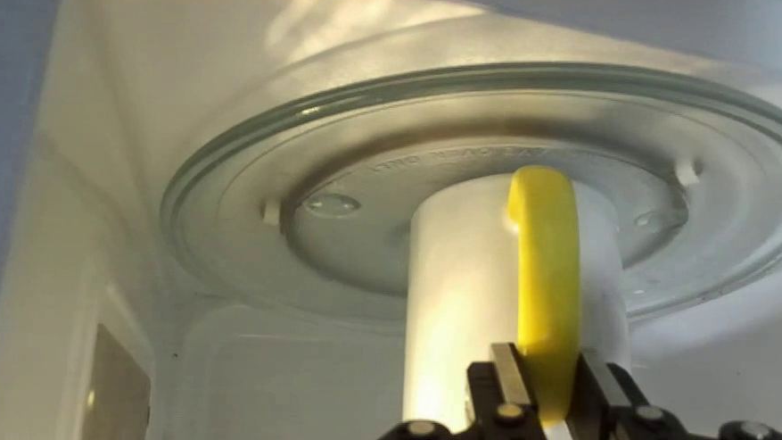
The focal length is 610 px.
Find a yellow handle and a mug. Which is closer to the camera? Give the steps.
Yellow handle: at (546, 275), depth ~ 16.0 cm
Mug: at (459, 303), depth ~ 18.9 cm
Comparison: 16.0 < 18.9
Answer: yellow handle
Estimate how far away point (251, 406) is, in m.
0.38
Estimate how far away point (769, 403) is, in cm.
30.7
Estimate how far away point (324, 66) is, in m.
0.17
